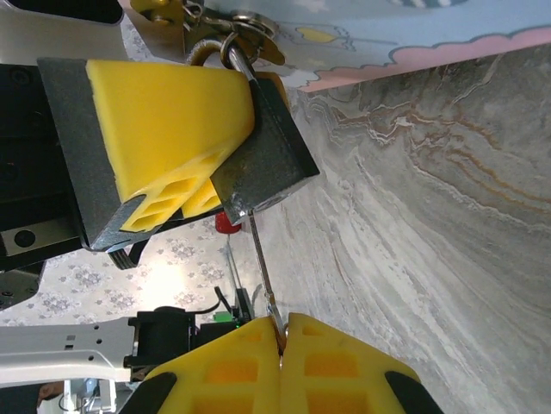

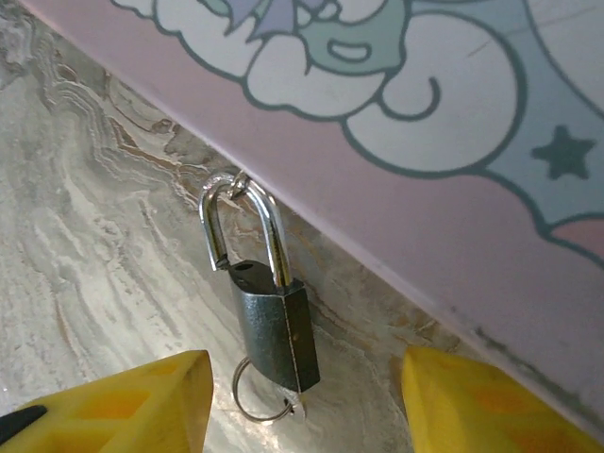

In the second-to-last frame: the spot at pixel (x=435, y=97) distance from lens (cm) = 11
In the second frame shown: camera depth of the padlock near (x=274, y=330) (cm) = 10
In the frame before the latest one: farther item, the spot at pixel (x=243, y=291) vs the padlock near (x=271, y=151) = spot at pixel (x=243, y=291)
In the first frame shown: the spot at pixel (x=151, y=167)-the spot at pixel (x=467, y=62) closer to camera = spot at pixel (x=151, y=167)
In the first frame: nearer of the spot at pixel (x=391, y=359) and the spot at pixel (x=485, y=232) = spot at pixel (x=391, y=359)
